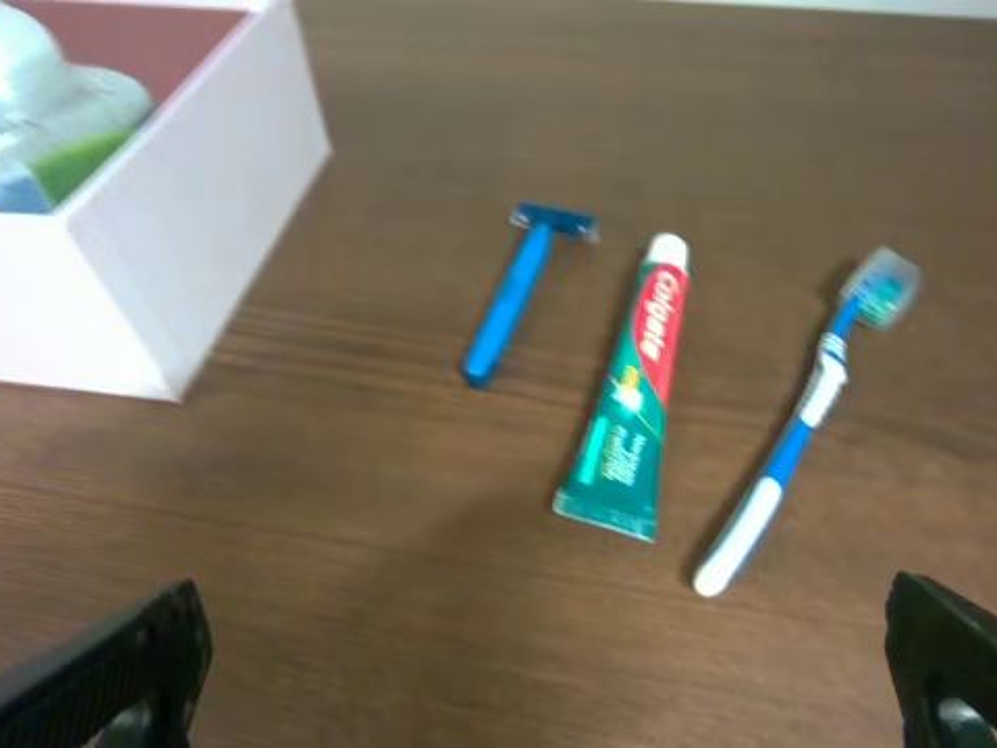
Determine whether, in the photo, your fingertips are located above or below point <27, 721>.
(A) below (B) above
B
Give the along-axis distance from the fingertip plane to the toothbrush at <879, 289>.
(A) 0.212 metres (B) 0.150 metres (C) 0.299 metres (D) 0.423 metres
A
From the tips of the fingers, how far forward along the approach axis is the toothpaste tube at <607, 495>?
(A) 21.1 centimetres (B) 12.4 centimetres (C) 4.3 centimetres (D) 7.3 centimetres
B
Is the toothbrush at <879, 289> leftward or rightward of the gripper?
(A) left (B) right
B
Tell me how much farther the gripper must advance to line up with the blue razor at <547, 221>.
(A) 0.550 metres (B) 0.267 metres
B
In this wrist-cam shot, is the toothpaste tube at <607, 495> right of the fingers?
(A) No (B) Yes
B
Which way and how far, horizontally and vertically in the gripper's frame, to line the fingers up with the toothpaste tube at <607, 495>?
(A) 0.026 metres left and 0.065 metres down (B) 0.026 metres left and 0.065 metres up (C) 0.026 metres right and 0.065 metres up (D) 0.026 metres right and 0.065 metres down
D
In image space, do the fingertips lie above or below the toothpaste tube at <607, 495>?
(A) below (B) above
A
